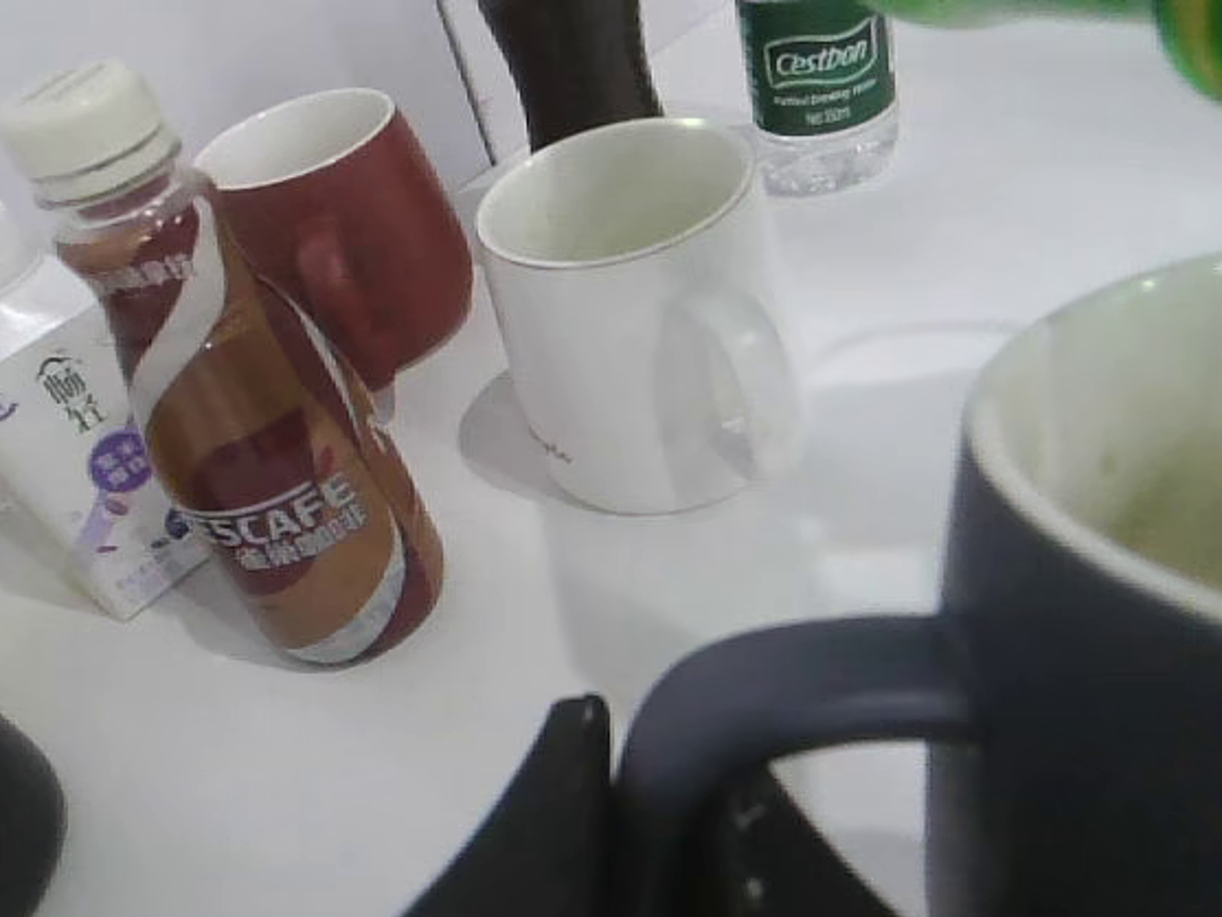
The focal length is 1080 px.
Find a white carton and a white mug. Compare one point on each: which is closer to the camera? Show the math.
White carton: at (47, 417), depth: about 30.5 cm
White mug: at (639, 308), depth: about 27.7 cm
Depths: 27.7 < 30.5
Closer: white mug
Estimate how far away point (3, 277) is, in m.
0.30
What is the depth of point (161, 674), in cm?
32.1
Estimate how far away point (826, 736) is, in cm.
9.1
